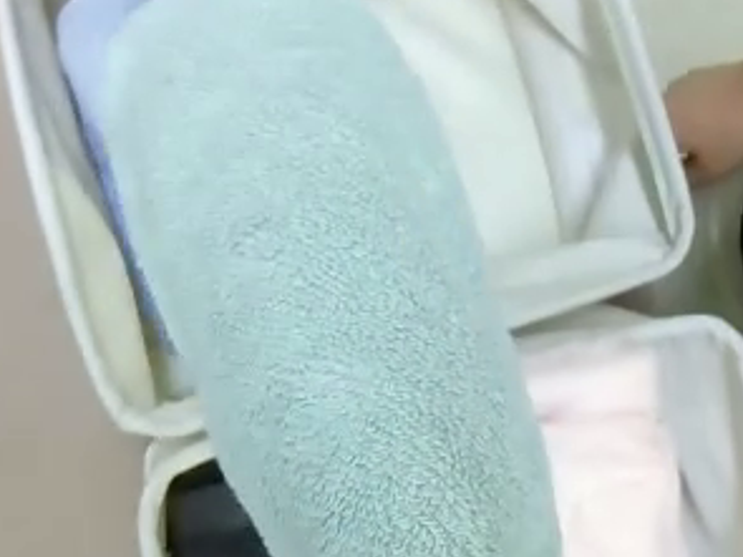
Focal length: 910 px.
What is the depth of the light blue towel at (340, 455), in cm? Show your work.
Real size ≈ 4.8 cm
Edges: (238, 492), (522, 390)
Apparent size = √((522 − 238)² + (492 − 390)²) = 302 px
Depth = focal length × real size ÷ apparent size = 910 × 4.8 ÷ 302 = 14.5 cm
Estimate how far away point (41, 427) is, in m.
0.446
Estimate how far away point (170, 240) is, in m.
0.153
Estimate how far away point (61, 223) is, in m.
0.331
